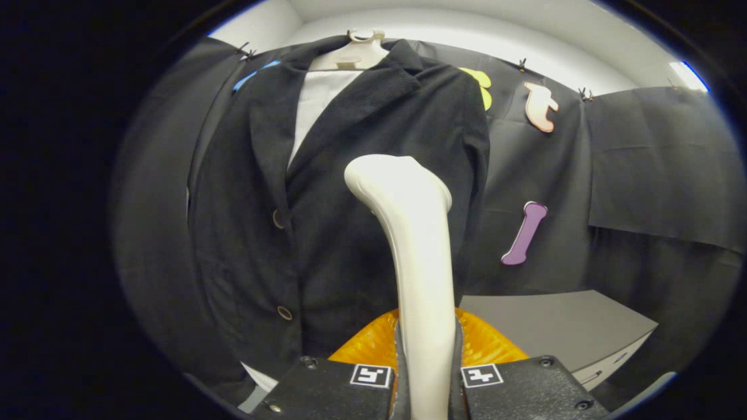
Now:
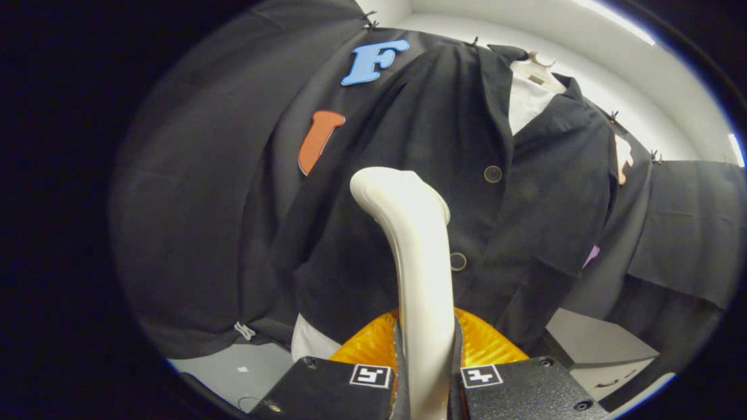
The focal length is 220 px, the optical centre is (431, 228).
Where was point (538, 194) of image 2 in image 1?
[338, 221]
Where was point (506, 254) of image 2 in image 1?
[327, 299]
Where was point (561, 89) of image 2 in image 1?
[379, 60]
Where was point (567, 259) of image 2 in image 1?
hidden
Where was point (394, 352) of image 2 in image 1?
on the gripper
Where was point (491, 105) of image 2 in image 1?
[258, 140]
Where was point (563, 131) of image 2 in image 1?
[356, 120]
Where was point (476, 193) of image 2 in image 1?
[271, 247]
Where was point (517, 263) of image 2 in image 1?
[345, 305]
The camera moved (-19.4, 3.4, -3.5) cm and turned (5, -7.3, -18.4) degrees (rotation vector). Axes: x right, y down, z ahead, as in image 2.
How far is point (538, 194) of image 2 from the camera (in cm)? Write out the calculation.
In image 1: (338, 221)
Lens distortion: too large to triangulate
Depth by eye: about 24.8 cm
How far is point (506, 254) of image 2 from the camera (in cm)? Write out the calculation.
In image 1: (327, 299)
Lens distortion: too large to triangulate
Depth by eye: about 24.3 cm
